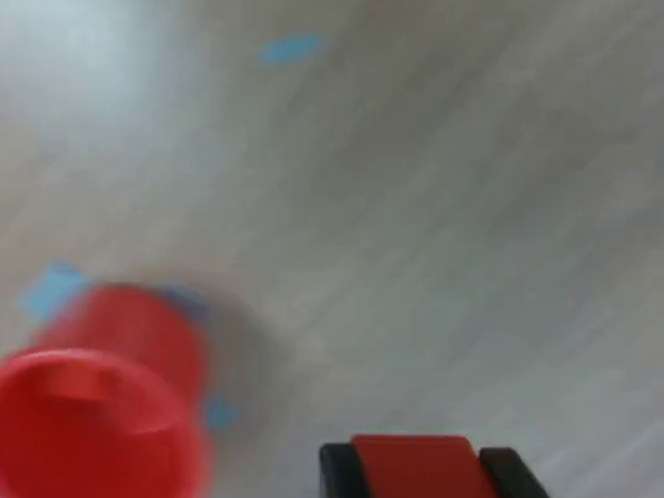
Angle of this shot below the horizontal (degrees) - 67°
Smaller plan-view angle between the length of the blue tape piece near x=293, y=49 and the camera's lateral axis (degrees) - 10°
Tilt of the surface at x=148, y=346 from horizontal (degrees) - 81°
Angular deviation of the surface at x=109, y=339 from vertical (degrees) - 8°
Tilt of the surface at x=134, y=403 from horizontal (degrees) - 9°
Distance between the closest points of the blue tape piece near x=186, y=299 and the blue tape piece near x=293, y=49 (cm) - 10.7 centimetres
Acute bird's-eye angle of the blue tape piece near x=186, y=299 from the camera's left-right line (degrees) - 42°
